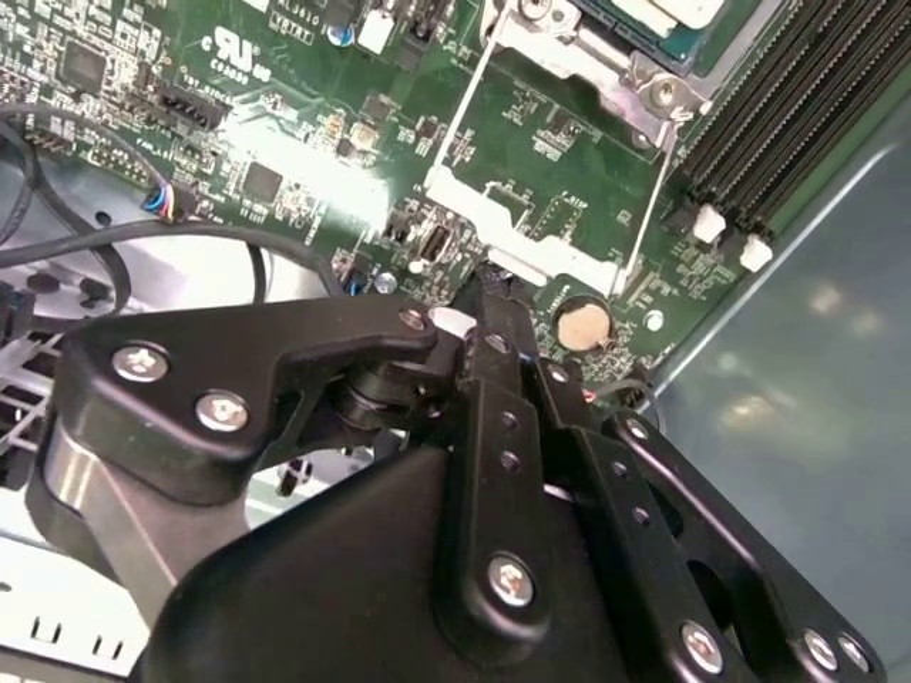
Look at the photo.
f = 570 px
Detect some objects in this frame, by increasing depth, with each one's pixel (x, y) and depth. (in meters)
- black memory slot: [827, 47], 0.163 m
- black memory slot: [783, 53], 0.164 m
- black memory slot: [864, 63], 0.165 m
- black cable: [135, 155], 0.177 m
- green circuit board: [322, 143], 0.179 m
- black cable: [295, 251], 0.187 m
- black cable: [256, 256], 0.203 m
- black cable: [607, 390], 0.225 m

